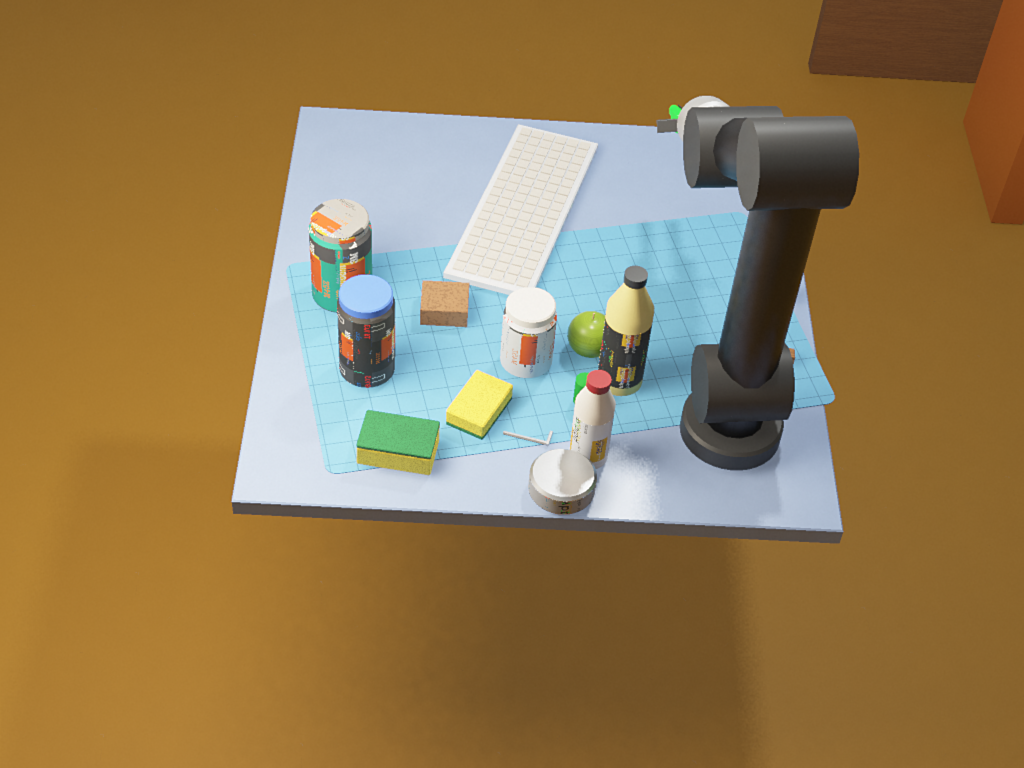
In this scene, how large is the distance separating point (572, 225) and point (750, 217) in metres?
0.584

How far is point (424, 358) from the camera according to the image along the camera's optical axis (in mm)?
2161

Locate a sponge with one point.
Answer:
[479, 404]

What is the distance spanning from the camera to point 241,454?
6.667 ft

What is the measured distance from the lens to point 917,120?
149.71 inches

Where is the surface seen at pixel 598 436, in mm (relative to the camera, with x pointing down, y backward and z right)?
(66, -2000, 108)

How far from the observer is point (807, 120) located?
1.732 m

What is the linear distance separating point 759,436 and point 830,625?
868 mm

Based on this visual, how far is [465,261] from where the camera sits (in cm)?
227.1

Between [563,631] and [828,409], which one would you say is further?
[828,409]

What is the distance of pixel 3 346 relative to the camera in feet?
10.315

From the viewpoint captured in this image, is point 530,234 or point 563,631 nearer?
point 530,234

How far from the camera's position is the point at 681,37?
397.7cm

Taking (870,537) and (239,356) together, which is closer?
(870,537)

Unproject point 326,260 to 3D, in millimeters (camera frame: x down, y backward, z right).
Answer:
(-165, -2133, -248)

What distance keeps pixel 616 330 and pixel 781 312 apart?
0.249 metres

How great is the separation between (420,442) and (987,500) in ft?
4.724

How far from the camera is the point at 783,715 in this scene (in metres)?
2.679
